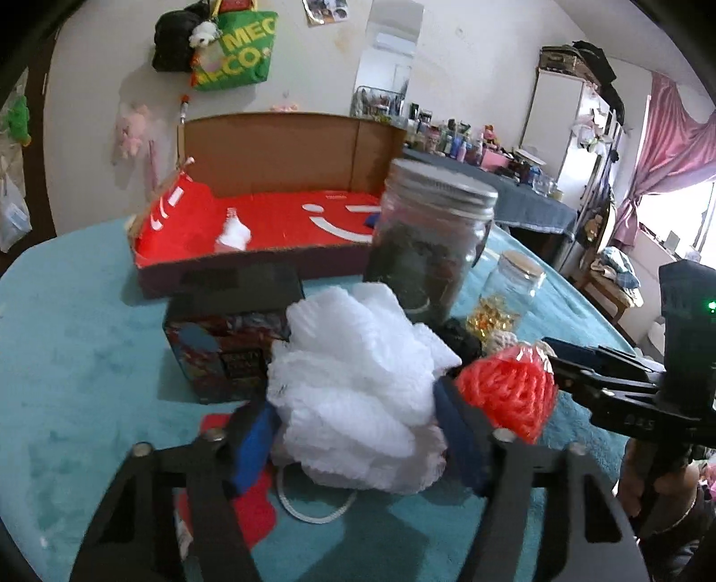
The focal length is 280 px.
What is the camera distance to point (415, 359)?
0.335 feet

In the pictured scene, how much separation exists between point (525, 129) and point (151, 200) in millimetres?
2226

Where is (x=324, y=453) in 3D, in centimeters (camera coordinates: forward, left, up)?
(9.2, 1.3, -5.3)

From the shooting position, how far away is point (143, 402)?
0.125m

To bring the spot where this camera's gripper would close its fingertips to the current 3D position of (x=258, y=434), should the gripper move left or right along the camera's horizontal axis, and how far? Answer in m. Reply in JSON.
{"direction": "left", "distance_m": 0.033}

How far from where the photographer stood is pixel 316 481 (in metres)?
0.100

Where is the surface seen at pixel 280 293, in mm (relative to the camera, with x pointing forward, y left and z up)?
(123, 36, 8)

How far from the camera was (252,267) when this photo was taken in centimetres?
13.5

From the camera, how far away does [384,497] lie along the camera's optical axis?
116 mm

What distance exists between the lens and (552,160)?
1.284m

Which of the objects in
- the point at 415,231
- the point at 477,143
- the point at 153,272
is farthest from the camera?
the point at 477,143

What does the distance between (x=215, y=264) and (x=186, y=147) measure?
0.279 metres

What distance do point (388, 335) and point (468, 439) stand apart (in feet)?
0.153

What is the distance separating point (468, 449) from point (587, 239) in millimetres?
2191

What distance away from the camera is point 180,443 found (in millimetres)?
114

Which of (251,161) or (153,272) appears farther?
(251,161)

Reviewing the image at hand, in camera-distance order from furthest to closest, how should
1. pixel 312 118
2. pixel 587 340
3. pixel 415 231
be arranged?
pixel 312 118
pixel 587 340
pixel 415 231

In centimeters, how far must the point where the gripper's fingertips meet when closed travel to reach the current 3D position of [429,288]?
5.8

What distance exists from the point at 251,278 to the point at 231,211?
0.892 ft

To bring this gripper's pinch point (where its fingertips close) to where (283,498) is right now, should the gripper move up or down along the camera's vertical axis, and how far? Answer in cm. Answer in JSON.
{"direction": "down", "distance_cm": 5.4}

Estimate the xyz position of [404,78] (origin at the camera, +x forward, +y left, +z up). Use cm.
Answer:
(105.1, -24.4, 122.9)

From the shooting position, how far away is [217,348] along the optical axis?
114 millimetres

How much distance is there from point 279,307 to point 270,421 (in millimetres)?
49

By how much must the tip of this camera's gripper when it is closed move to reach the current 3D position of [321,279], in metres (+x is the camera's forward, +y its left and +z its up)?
(0.117, 0.033, 0.064)

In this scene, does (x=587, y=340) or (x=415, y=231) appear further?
(x=587, y=340)

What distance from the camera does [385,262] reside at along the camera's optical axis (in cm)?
13.8

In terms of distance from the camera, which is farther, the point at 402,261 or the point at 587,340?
the point at 587,340
